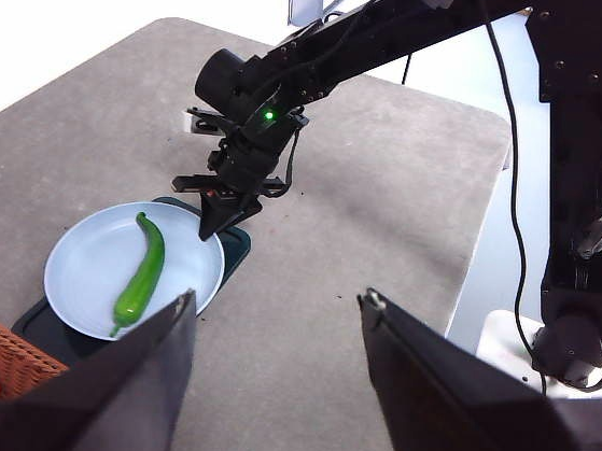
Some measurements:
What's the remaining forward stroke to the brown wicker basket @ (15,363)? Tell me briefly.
The axial distance from the jaws to the brown wicker basket @ (15,363) is 270 mm.
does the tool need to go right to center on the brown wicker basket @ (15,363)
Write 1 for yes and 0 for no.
0
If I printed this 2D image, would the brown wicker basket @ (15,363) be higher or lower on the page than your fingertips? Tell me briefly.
The brown wicker basket @ (15,363) is lower in the 2D image.
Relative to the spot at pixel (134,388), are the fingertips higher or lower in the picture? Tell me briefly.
In the picture, the fingertips appear higher than the spot at pixel (134,388).
